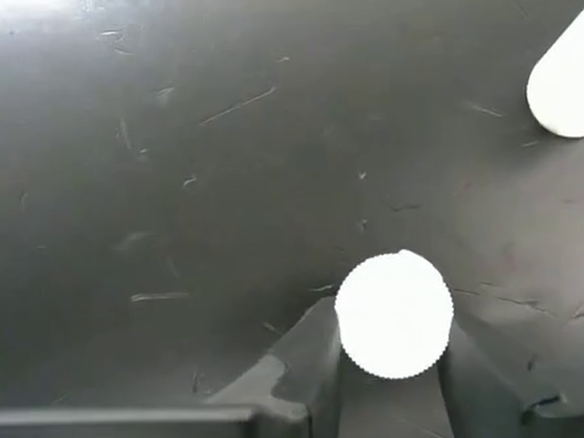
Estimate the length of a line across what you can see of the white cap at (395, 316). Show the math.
Physical size: about 2.8 cm
Endpoints: (384, 255), (406, 377)
Size in the image = sqrt((406 - 384)^2 + (377 - 255)^2) = 124 px
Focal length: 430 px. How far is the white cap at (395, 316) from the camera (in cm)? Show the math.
Depth = focal length * physical size / size in the image = 430 * 2.8 / 124 = 9.7 cm
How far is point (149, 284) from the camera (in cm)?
16.7
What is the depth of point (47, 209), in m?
0.17
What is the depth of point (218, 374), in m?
0.16
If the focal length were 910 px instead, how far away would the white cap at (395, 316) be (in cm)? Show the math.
Depth = focal length * physical size / size in the image = 910 * 2.8 / 124 = 20.5 cm
